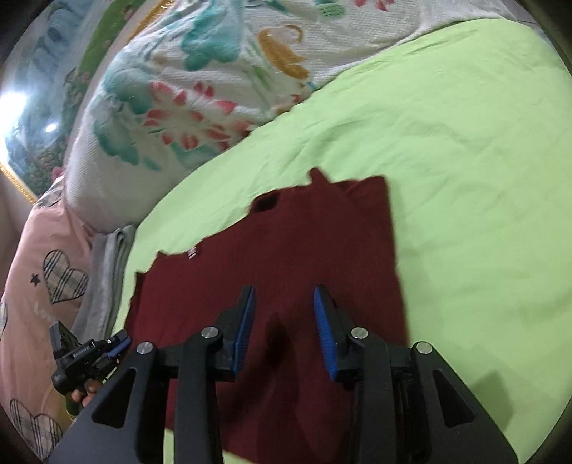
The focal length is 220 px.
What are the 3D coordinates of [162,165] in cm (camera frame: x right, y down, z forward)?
(-28.5, -16.5, 44.6)

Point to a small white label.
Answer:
[192,253]

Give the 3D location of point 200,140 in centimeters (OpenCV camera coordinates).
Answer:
(-17.5, -20.1, 41.0)

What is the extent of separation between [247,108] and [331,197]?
298mm

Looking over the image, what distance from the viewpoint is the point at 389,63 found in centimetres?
23.4

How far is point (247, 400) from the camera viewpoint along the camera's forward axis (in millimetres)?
124

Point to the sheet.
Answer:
[465, 143]

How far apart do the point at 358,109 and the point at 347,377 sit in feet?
0.885

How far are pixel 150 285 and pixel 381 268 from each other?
0.344 meters

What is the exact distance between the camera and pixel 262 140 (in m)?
0.353

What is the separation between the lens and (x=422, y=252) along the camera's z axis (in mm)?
123

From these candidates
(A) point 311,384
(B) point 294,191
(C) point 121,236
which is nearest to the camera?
(A) point 311,384

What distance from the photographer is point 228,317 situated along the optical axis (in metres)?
0.093

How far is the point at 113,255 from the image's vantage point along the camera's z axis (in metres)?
0.503

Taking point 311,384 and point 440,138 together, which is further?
point 440,138

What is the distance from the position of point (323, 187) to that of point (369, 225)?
0.205ft

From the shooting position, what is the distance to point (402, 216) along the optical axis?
14.7 centimetres

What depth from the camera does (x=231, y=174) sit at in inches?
14.11

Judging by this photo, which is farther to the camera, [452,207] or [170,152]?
[170,152]
